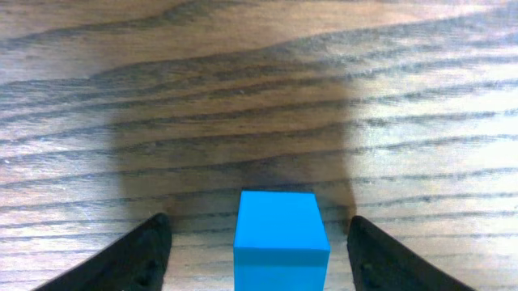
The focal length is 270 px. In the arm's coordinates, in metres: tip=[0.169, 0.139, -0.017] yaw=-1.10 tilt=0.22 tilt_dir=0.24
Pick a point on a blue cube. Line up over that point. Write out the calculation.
Blue cube: pixel (281, 216)
Going straight down, the gripper lands at: (260, 226)
Error right in the image ~ 0.007 m
Error up in the image ~ 0.013 m
Image right, in the arm's axes = (cos(yaw), sin(yaw)) = (cos(-1.10), sin(-1.10)) = (0.454, -0.891)
Image up, in the arm's axes = (-sin(yaw), cos(yaw)) = (0.891, 0.454)
Move = error right * image right + error up * image up = 0.007 * (0.454, -0.891) + 0.013 * (0.891, 0.454) = (0.015, 0.000) m
Target = tip + move = (0.169, 0.139) + (0.015, 0.000) = (0.184, 0.139) m
Length of the move = sqrt(0.015**2 + 0.000**2) = 0.015 m
Lined up before moving (within 0.02 m)? 0.015 < 0.02, so yes
